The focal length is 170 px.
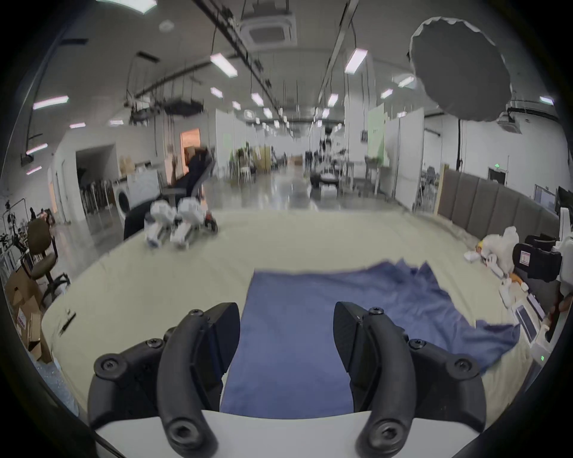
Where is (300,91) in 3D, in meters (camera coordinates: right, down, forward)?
(0.586, -6.004, 5.730)

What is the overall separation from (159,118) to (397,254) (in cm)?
840.3

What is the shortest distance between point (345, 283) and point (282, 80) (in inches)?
314.41

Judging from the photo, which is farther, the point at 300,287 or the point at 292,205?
the point at 292,205

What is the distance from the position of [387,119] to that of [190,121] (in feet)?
22.940

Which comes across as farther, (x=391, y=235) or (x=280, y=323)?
(x=391, y=235)

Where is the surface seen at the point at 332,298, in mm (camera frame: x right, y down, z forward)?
(107, 162, 365)

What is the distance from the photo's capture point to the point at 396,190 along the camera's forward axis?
2999mm

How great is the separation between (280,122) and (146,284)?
25.046 feet

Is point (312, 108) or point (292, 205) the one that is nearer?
point (292, 205)

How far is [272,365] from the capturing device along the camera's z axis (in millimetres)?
223

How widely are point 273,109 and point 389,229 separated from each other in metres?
7.636

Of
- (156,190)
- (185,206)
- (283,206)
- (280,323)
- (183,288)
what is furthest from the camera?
(283,206)

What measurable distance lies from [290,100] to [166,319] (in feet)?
27.040

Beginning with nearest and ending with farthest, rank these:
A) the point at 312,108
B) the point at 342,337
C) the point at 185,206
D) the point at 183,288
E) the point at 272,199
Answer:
the point at 342,337, the point at 183,288, the point at 185,206, the point at 272,199, the point at 312,108

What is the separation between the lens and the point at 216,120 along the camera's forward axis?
527.0 centimetres

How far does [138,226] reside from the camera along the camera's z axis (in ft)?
3.745

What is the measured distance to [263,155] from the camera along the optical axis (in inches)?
251.93

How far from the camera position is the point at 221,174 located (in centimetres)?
594.4

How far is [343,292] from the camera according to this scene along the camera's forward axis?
38.2 cm

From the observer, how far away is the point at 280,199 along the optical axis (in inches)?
127.86

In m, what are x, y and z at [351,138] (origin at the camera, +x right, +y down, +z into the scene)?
(2.178, -3.090, 4.918)

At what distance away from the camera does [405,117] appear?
2.161 metres
